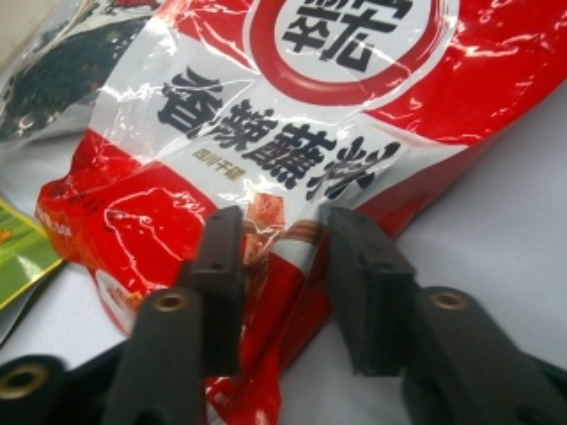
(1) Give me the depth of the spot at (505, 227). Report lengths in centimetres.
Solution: 11.1 cm.
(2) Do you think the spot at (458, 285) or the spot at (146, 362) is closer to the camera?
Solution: The spot at (146, 362).
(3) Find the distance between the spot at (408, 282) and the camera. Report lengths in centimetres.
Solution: 7.0 cm.
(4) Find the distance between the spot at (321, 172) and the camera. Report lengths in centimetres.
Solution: 10.0 cm.
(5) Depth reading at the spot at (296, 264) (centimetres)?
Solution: 9.0 cm.
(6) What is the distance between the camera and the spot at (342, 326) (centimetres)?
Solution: 8.5 cm.
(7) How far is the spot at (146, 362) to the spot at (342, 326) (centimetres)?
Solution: 4.6 cm.
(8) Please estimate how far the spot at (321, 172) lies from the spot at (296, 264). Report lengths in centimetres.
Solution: 2.5 cm.
